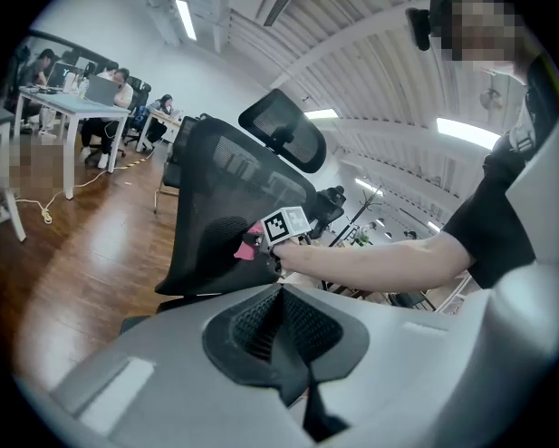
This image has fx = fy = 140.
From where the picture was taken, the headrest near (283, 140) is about 391 mm away.
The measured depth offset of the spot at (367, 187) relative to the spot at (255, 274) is 3623 mm.
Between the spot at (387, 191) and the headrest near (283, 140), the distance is 5340 mm.
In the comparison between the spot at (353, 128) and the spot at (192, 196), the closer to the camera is the spot at (192, 196).
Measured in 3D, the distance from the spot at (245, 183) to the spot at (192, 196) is 147 mm.
